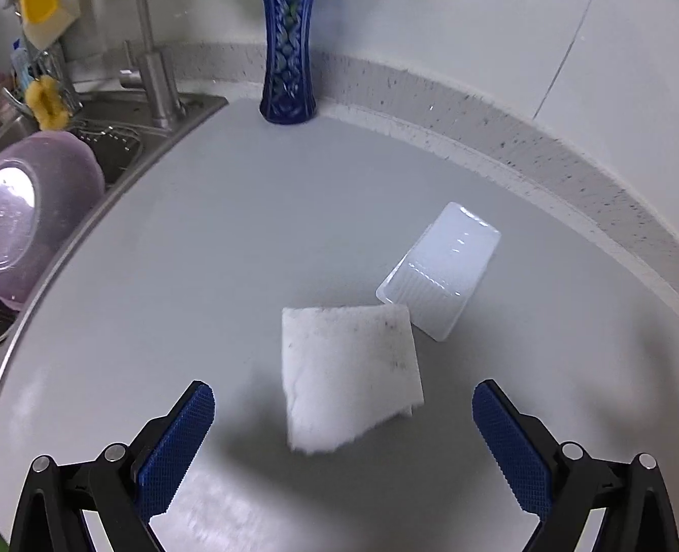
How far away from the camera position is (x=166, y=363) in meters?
0.156

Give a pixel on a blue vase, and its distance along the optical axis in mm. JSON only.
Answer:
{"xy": [287, 51], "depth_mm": 212}

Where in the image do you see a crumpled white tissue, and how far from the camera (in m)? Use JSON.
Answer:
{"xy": [349, 376], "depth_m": 0.143}

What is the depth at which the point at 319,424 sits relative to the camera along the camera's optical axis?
0.436 feet

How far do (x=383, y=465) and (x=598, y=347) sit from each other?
0.201 m

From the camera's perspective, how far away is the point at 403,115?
0.287 meters

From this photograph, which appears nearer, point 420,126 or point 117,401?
point 117,401

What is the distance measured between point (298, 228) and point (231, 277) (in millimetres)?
56

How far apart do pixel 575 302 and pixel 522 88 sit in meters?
0.196

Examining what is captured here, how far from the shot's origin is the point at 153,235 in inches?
7.87

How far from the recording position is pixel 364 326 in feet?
0.514

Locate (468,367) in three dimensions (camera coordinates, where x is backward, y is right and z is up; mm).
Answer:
(-172, 78, -55)

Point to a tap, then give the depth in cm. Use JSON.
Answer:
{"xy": [154, 81], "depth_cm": 23.2}

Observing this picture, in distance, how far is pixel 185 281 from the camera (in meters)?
0.184

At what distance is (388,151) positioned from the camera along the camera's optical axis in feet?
0.871

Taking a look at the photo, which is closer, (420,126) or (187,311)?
(187,311)

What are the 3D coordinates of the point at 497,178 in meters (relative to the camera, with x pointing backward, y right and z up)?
(-0.267, 0.153, 0.098)

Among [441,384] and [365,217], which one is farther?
[365,217]

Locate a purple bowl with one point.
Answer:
(21, 219)

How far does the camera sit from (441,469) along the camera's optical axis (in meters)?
0.140

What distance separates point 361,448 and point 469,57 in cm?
31.6

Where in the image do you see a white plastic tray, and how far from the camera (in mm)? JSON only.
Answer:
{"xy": [439, 269], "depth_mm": 160}
